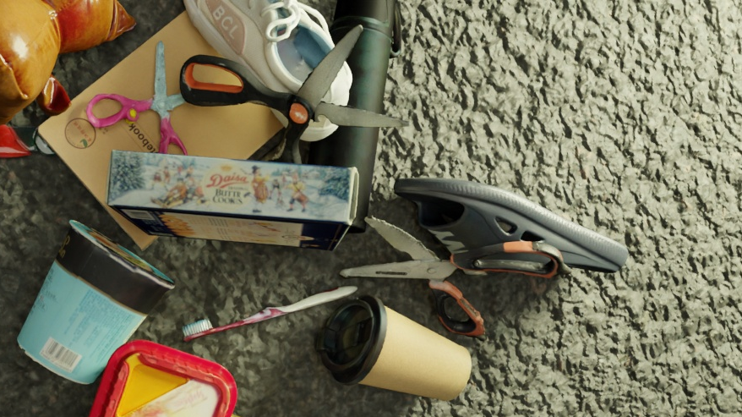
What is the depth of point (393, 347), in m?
0.739
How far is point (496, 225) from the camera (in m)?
0.759
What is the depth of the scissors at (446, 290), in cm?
77.3
